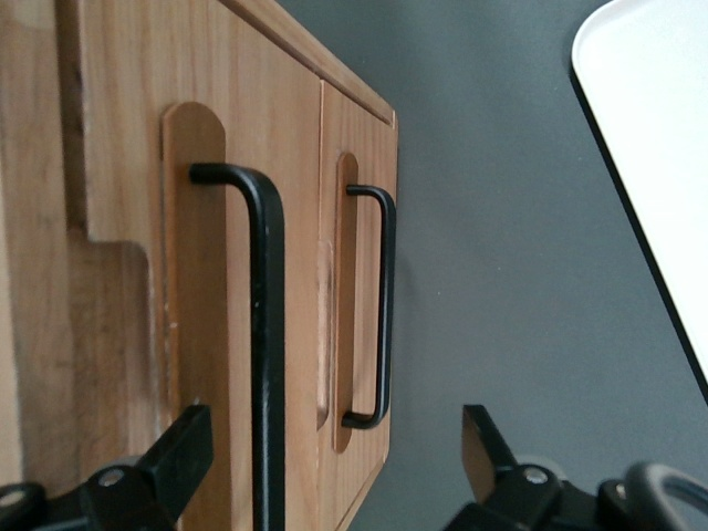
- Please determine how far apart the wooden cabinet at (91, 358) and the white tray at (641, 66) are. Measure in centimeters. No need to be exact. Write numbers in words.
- forty centimetres
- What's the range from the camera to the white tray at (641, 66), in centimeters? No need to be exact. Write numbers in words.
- thirty-three centimetres
